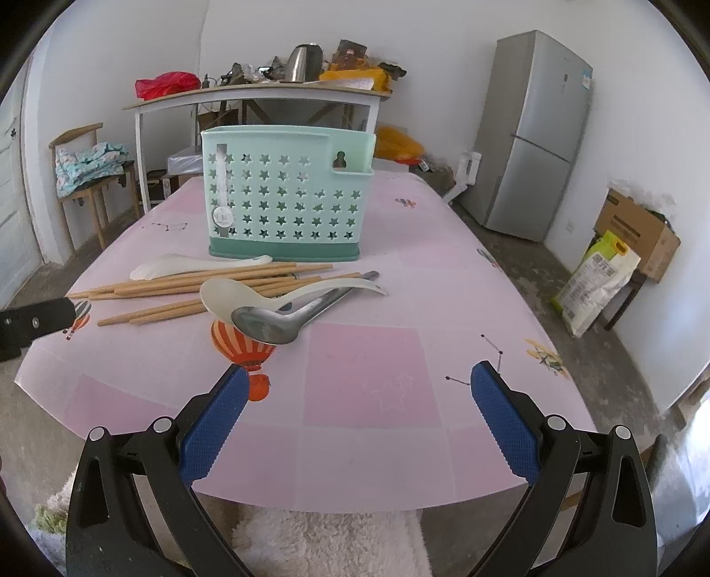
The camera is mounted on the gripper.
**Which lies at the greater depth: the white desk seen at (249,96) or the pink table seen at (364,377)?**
the white desk

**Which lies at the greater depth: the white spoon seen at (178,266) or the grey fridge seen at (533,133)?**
the grey fridge

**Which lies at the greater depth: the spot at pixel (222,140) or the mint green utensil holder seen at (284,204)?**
the mint green utensil holder seen at (284,204)

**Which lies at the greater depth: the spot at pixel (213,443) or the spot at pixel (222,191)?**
the spot at pixel (222,191)

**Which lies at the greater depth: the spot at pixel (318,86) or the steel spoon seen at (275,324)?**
the spot at pixel (318,86)

